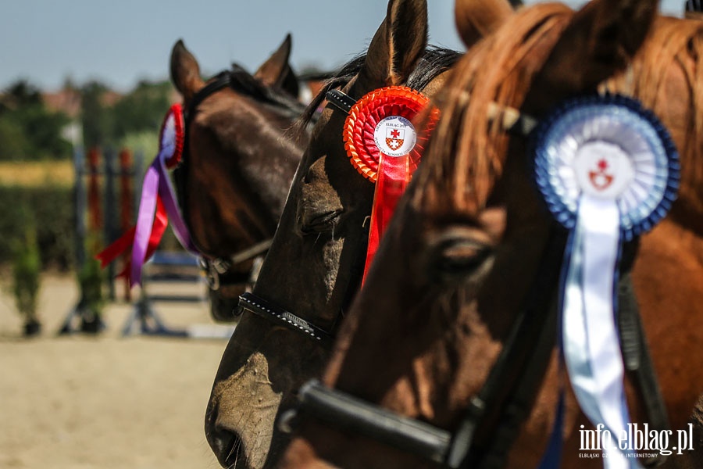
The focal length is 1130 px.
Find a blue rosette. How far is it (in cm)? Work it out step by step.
Position in the image: (616, 132)
Opposite edges: (535, 130), (677, 187)
Span in the image = √((677 − 535)² + (187 − 130)²) = 153 px
Real span ≈ 13.7 cm
Distance from the camera = focal length × real span ÷ span in the image = 1130 × 13.7 ÷ 153 = 101.2 cm
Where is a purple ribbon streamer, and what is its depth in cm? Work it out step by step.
Position in the image: (148, 211)
Opposite edges: (140, 281), (162, 152)
Span in the image = √((162 − 140)² + (281 − 152)²) = 131 px
Real span ≈ 24.6 cm
Distance from the camera = focal length × real span ÷ span in the image = 1130 × 24.6 ÷ 131 = 212.2 cm
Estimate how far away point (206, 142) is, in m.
1.957
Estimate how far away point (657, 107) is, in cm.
103.1
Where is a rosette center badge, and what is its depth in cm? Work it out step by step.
Position in the image: (394, 136)
Opposite edges: (374, 130), (415, 141)
Span in the image = √((415 − 374)² + (141 − 130)²) = 42 px
Real span ≈ 5.2 cm
Distance from the camera = focal length × real span ÷ span in the image = 1130 × 5.2 ÷ 42 = 139.9 cm
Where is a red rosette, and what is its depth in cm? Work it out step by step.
Position in the image: (387, 150)
Opposite edges: (365, 280), (394, 86)
Span in the image = √((394 − 365)² + (280 − 86)²) = 196 px
Real span ≈ 23.9 cm
Distance from the camera = focal length × real span ÷ span in the image = 1130 × 23.9 ÷ 196 = 137.8 cm
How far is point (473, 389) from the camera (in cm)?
101.8
